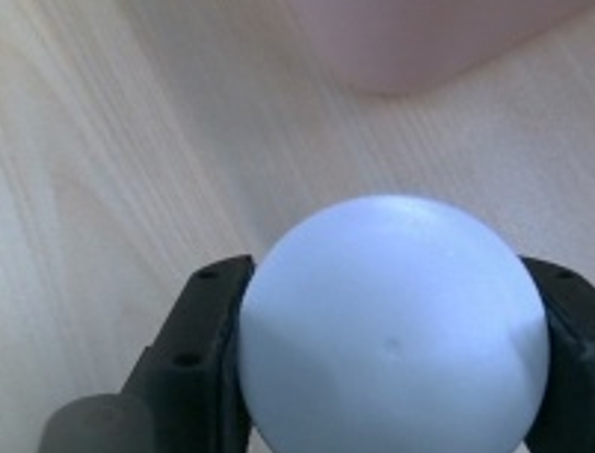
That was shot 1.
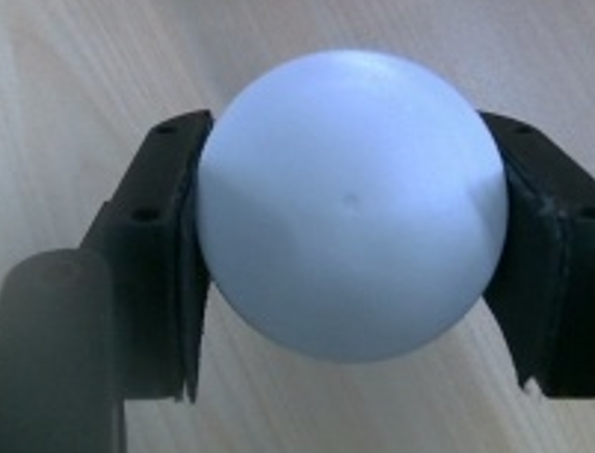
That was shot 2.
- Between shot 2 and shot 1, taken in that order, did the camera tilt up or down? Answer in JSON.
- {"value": "up"}
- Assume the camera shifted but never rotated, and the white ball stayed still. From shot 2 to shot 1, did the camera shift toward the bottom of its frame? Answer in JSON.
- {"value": "no"}
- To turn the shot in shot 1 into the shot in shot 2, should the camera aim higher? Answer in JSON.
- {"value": "no"}
